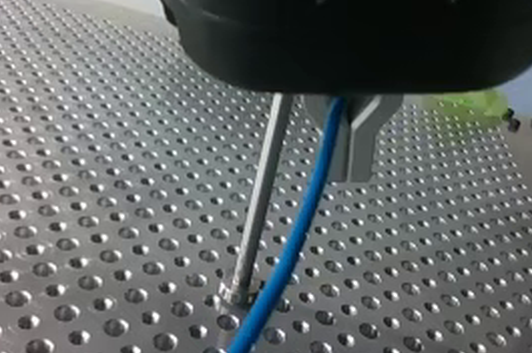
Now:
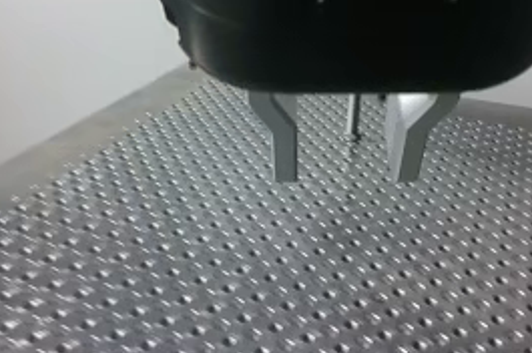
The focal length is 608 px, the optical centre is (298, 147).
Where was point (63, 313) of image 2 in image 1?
out of view
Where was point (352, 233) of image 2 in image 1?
out of view
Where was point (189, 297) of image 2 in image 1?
out of view
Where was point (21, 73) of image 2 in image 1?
out of view
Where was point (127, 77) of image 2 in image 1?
out of view
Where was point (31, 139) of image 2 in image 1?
out of view
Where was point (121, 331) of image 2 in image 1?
out of view
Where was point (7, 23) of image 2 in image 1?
out of view
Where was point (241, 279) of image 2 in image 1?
out of view
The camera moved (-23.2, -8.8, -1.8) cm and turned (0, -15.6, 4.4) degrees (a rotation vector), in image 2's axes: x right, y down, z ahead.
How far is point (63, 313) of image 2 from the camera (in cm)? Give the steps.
Match in image 1: out of view, so can't triangulate
Depth ≈ 36.0 cm
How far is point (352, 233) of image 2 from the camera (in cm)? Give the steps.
Match in image 1: out of view, so can't triangulate
Depth ≈ 44.2 cm
